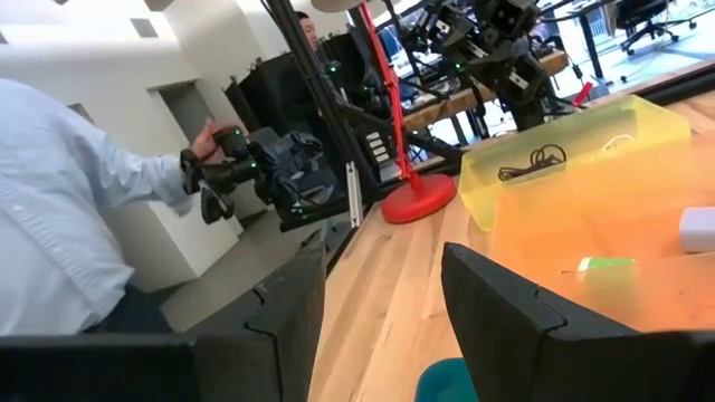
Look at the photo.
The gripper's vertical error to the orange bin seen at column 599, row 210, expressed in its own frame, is 98 millimeters down.
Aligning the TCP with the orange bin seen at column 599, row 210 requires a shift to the right.
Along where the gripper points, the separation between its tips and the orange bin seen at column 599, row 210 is 287 millimeters.
